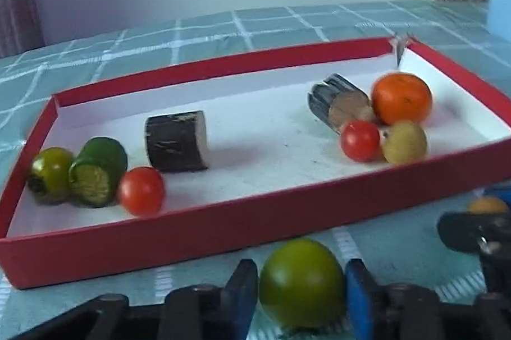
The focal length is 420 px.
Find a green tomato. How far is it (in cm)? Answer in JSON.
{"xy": [301, 283], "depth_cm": 13.9}
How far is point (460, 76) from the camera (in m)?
0.311
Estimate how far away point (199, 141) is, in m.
0.244
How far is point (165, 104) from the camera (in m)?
0.332
